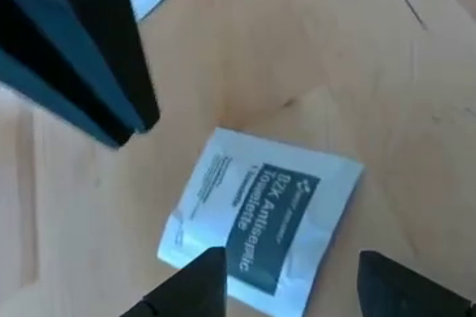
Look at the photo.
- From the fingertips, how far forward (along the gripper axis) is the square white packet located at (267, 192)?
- 0.025 m.
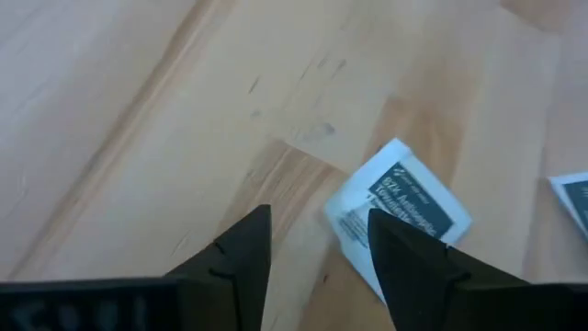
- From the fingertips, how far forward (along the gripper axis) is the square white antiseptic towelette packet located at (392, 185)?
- 0.026 m.
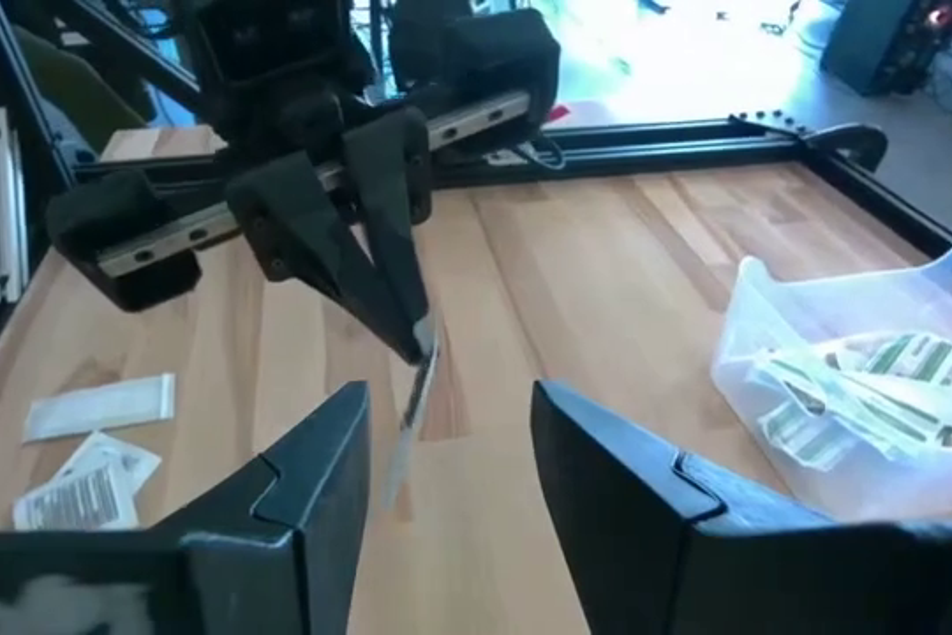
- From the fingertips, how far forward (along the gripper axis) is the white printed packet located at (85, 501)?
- 0.155 m.
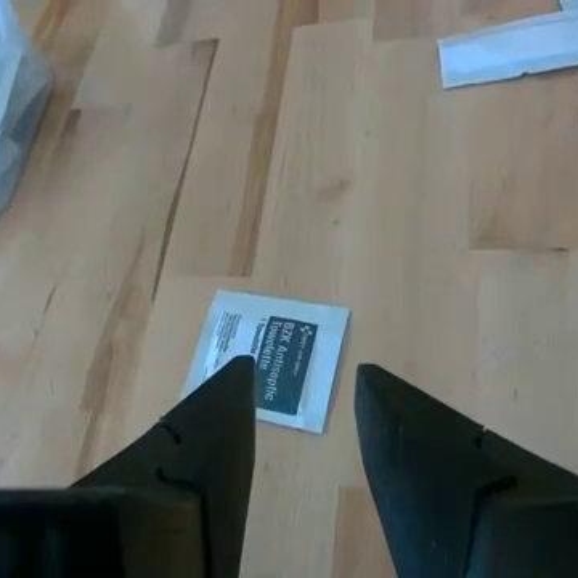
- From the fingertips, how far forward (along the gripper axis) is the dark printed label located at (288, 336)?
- 0.091 m.
